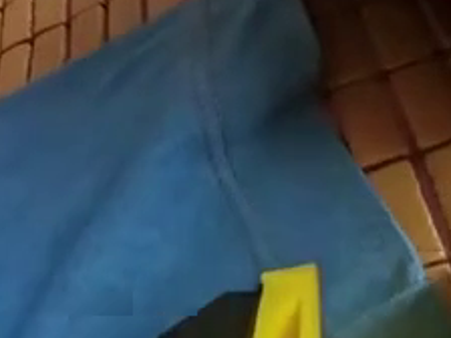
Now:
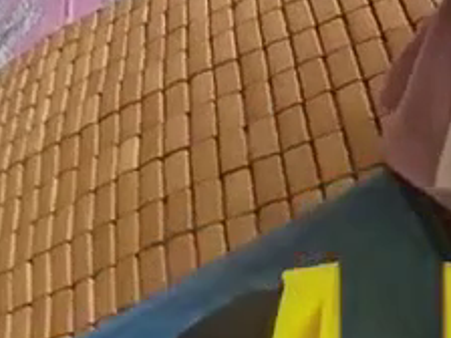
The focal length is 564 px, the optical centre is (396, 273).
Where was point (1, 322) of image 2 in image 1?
out of view
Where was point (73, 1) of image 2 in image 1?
out of view
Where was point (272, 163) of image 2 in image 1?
out of view
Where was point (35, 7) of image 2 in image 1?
out of view
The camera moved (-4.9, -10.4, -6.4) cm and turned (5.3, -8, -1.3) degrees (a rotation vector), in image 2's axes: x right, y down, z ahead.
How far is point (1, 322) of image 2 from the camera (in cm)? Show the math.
Match in image 1: out of view, so can't triangulate
Depth by eye ~ 38.8 cm
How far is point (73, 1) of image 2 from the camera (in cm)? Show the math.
Match in image 1: out of view, so can't triangulate
Depth by eye ~ 55.9 cm
